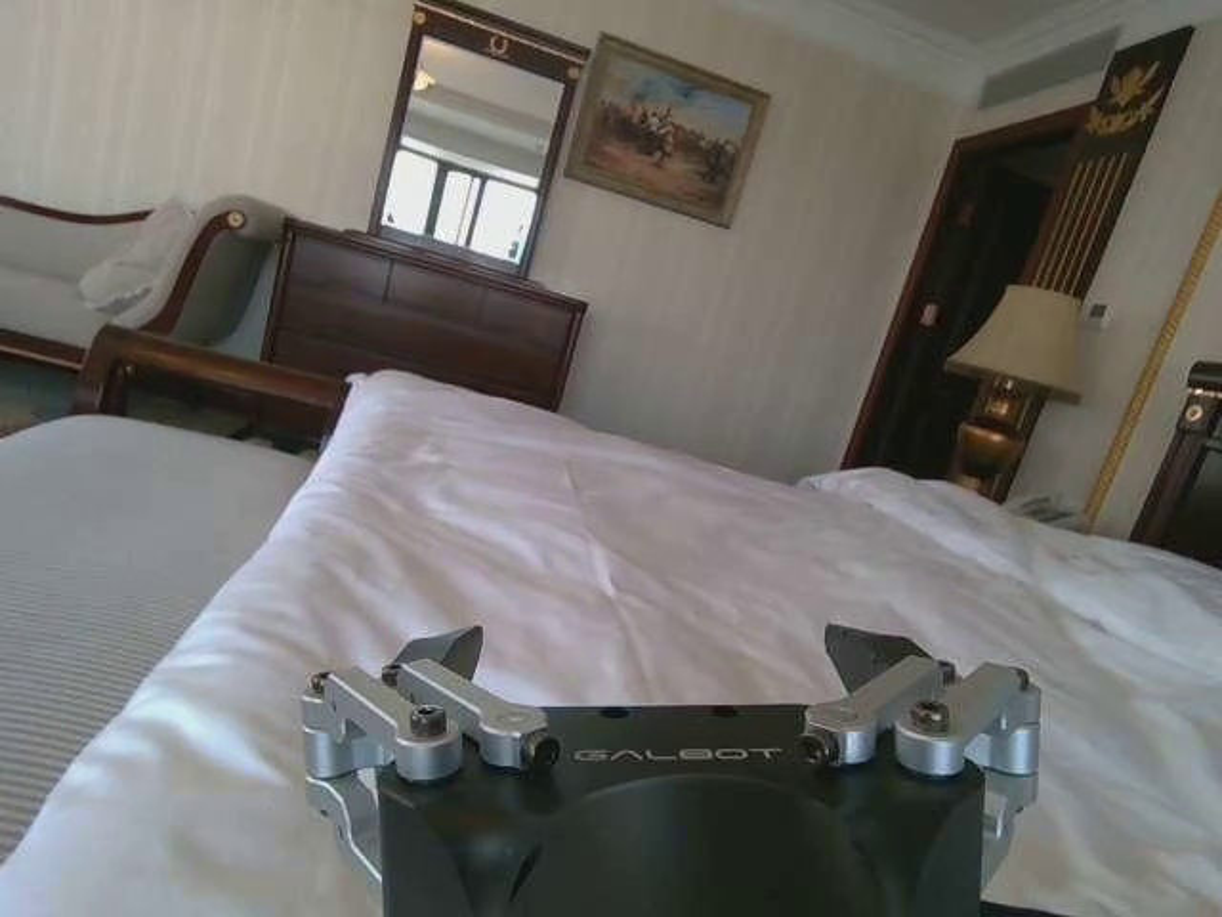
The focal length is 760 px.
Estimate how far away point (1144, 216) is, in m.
2.436
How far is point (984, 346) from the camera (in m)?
2.449
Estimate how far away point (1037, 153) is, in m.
3.274
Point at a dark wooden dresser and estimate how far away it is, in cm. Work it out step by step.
Pixel: (363, 304)
Edges: (276, 290), (573, 350)
Size in the image = sqrt((573 - 276)^2 + (350 - 290)^2) = 303 px
Real size: about 113.0 cm
Depth = focal length * real size / size in the image = 760 * 113.0 / 303 = 283.4 cm
